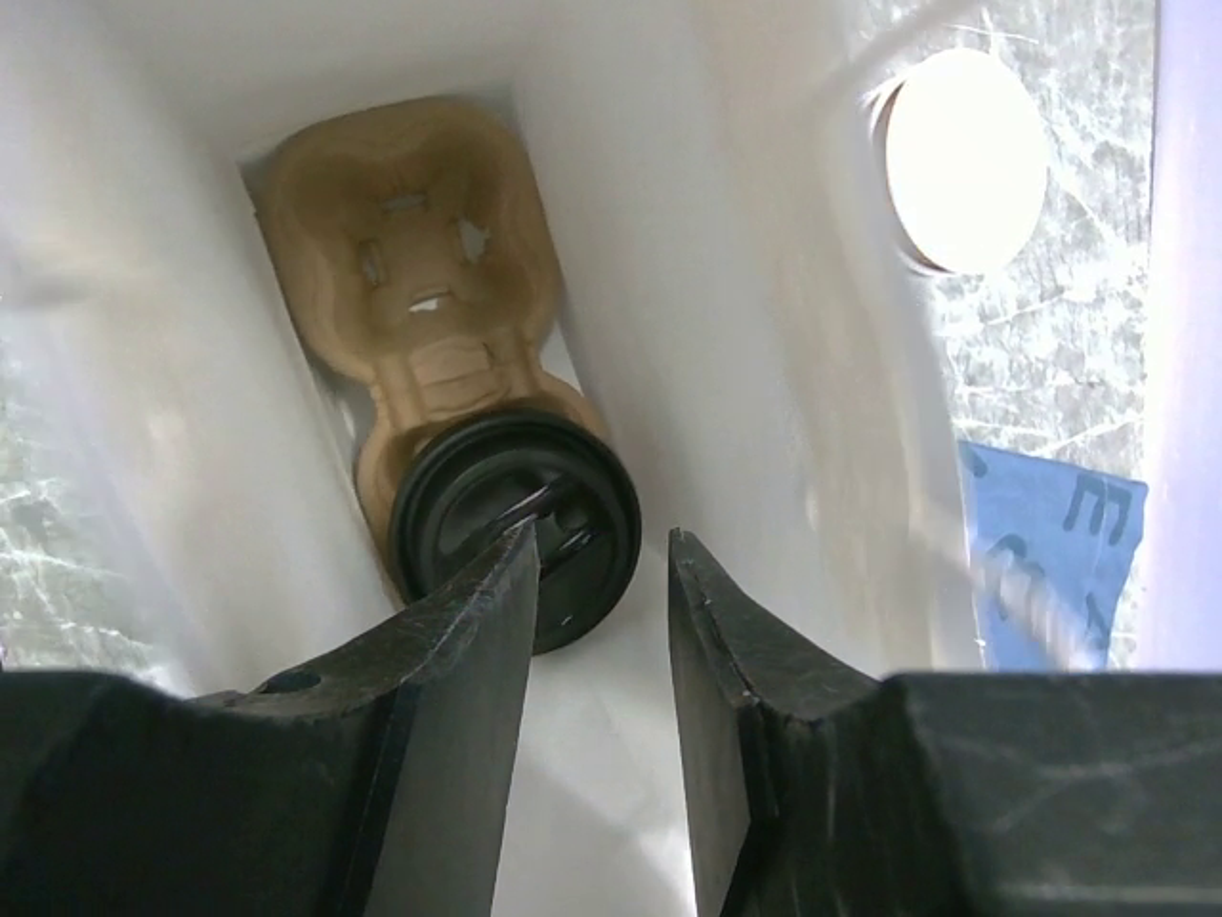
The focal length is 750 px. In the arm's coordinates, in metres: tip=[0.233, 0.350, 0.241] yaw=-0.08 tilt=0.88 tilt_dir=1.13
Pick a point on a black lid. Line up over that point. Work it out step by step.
Black lid: at (503, 469)
Going straight down, the gripper lands at: (488, 490)
Gap right in the image ≈ 0.004 m
Gap up in the image ≈ 0.007 m
Image right, in the arm's axes = (cos(yaw), sin(yaw)) = (cos(-0.08), sin(-0.08)) = (0.997, -0.080)
Image up, in the arm's axes = (-sin(yaw), cos(yaw)) = (0.080, 0.997)
Move = gap right × image right + gap up × image up = 0.004 × (0.997, -0.080) + 0.007 × (0.080, 0.997) = (0.005, 0.007) m
Target = tip + move = (0.233, 0.350) + (0.005, 0.007) = (0.238, 0.357) m
Distance to move = √(0.005² + 0.007²) = 0.009 m
Lined up before the move (within 0.02 m)? 0.009 < 0.02, so yes
